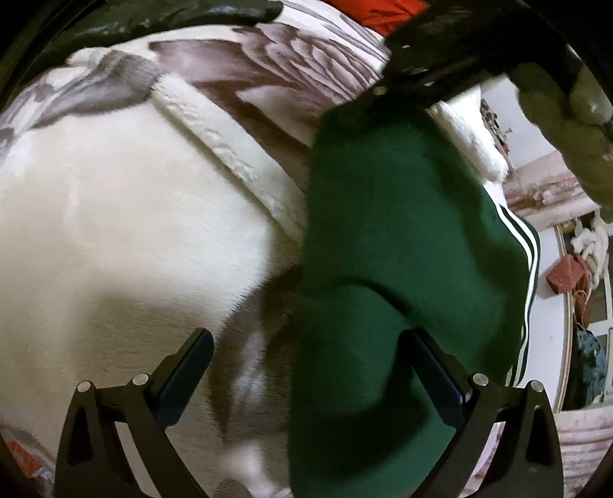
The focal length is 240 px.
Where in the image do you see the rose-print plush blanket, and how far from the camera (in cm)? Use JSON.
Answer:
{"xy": [127, 238], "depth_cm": 11.6}

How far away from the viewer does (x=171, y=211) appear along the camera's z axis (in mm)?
133

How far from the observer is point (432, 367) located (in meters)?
0.07

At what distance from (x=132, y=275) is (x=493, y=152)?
19.74 inches

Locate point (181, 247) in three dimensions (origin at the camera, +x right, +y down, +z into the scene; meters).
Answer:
(-0.077, -0.002, 0.131)

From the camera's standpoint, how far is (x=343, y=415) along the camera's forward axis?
84mm

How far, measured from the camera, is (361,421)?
82mm

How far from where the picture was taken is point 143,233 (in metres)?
0.12

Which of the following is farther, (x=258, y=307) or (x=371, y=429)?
(x=258, y=307)

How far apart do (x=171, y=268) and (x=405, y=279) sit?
12.9 cm

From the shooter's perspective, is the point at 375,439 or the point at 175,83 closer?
the point at 375,439

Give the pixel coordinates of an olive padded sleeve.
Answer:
(567, 127)

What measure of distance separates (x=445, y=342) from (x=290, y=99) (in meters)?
0.24

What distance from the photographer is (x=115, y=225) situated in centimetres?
11.3

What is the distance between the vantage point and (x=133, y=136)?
0.13m

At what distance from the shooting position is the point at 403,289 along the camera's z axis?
0.341 ft

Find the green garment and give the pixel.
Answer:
(403, 238)

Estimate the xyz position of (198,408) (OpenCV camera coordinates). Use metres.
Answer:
(-0.067, 0.096, 0.109)

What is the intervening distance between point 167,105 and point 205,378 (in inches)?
7.60

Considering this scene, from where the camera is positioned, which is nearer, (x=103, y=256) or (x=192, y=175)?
(x=103, y=256)
